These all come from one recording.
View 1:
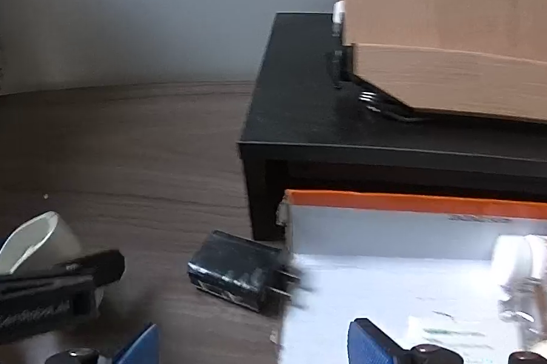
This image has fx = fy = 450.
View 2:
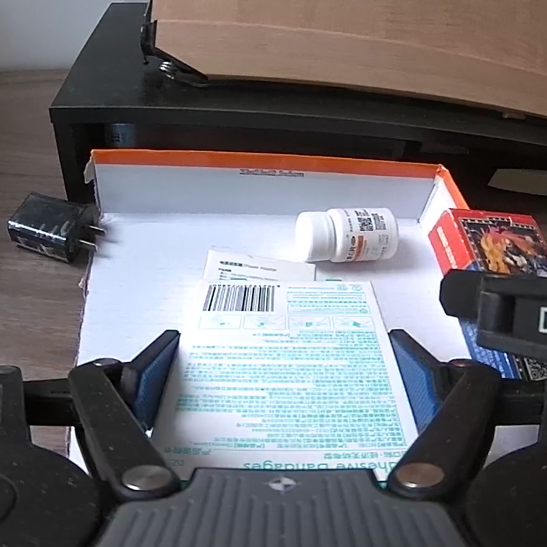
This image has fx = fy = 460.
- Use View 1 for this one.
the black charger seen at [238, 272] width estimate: 36mm
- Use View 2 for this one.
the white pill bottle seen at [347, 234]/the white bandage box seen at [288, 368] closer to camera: the white bandage box
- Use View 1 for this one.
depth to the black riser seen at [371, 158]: 220mm
